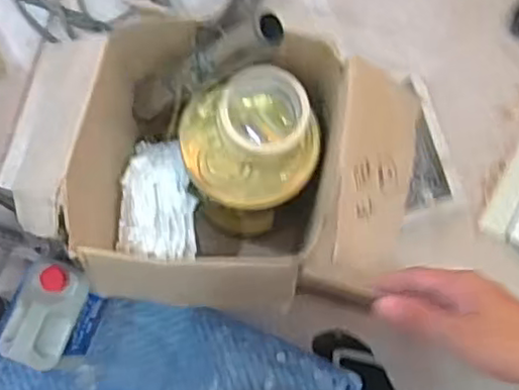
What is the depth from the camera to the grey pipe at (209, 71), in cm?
75.7
